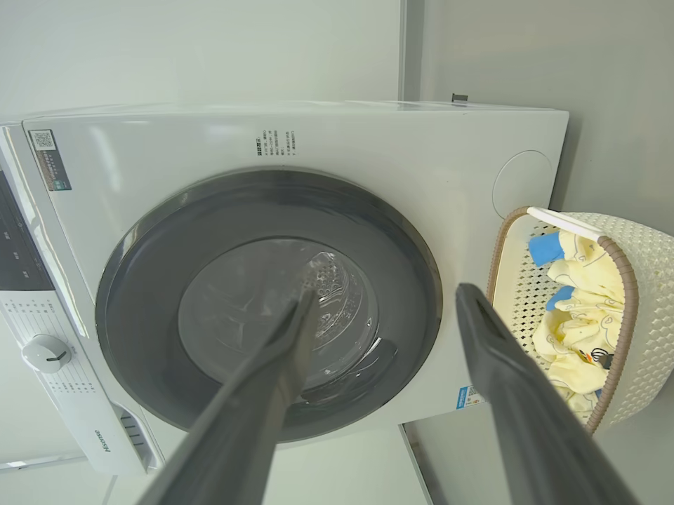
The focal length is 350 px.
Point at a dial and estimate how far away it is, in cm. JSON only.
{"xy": [45, 353], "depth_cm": 42.9}
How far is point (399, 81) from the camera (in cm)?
100.8
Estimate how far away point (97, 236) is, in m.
0.396
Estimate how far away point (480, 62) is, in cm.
76.6
